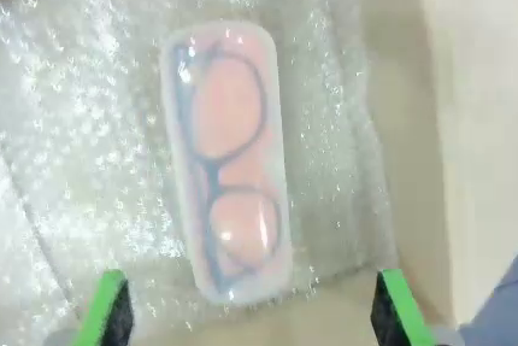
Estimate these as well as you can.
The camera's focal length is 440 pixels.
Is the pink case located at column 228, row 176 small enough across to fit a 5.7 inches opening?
Yes
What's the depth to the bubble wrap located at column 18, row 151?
8.7 inches from the camera.
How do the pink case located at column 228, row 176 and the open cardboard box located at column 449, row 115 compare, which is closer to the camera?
The open cardboard box is closer to the camera.
